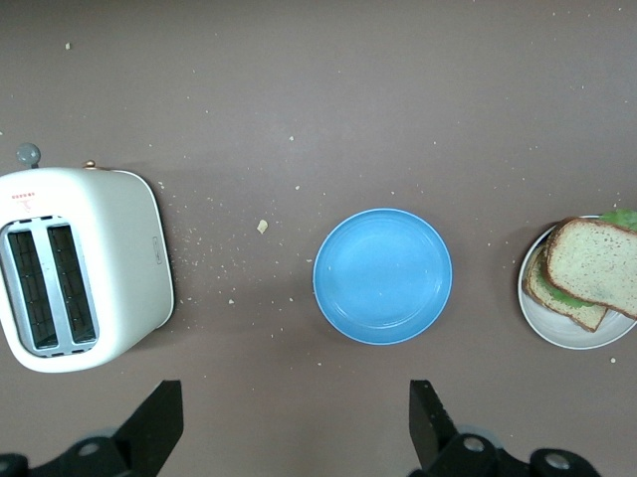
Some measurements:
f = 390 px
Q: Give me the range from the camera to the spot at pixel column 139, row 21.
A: The camera sees the spot at pixel column 139, row 21 at a depth of 20.6 inches.
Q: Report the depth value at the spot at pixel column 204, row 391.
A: In camera coordinates, the spot at pixel column 204, row 391 has a depth of 23.2 inches.
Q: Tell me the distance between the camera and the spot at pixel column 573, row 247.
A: The distance from the camera to the spot at pixel column 573, row 247 is 20.3 inches.
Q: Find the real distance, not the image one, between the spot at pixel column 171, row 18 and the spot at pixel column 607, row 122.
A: Measured in 3D, the distance from the spot at pixel column 171, row 18 to the spot at pixel column 607, row 122 is 24.8 inches.
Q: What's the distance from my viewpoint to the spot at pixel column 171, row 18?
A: The distance between the lens and the spot at pixel column 171, row 18 is 20.6 inches.
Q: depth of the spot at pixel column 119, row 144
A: The z-distance from the camera to the spot at pixel column 119, row 144 is 21.3 inches.
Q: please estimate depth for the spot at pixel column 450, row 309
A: Measured from the camera, the spot at pixel column 450, row 309 is 22.8 inches away.
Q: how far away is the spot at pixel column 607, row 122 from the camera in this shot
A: From the lens, the spot at pixel column 607, row 122 is about 21.6 inches away.
